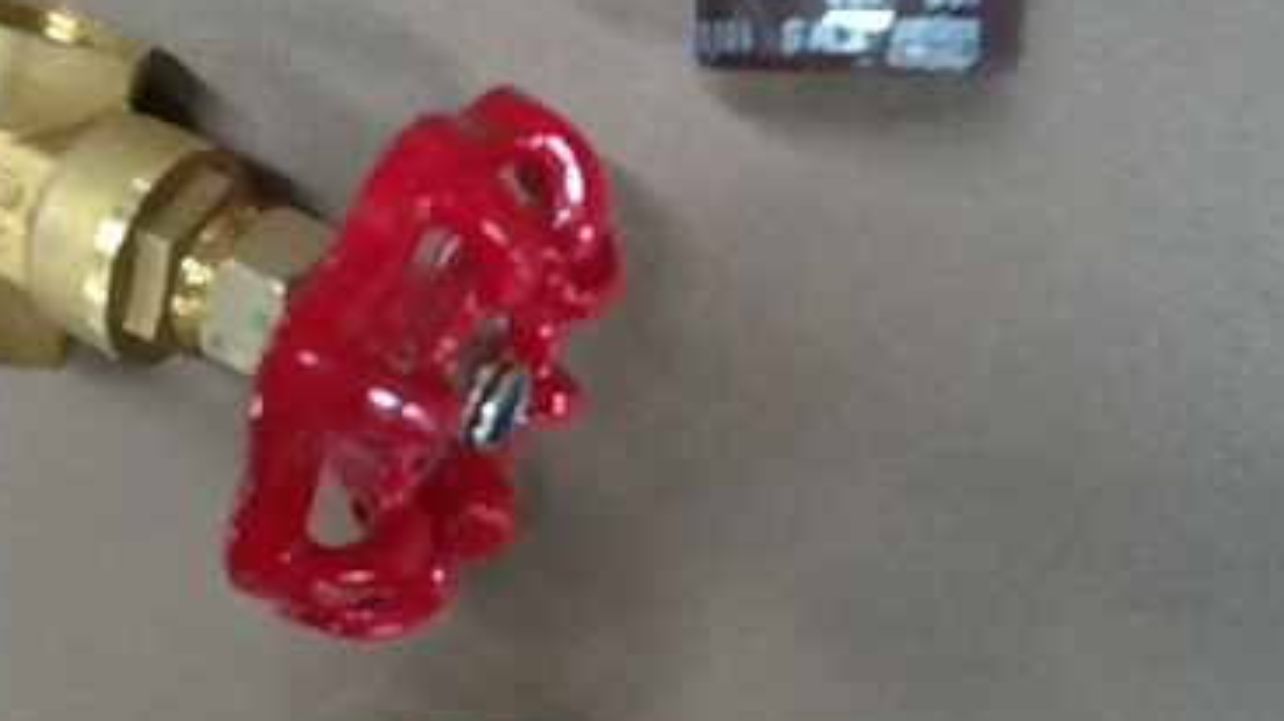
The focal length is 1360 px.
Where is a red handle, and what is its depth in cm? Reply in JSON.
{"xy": [411, 365], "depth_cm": 10.7}
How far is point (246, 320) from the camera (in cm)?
12.4
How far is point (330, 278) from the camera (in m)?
0.103
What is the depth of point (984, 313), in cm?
14.3
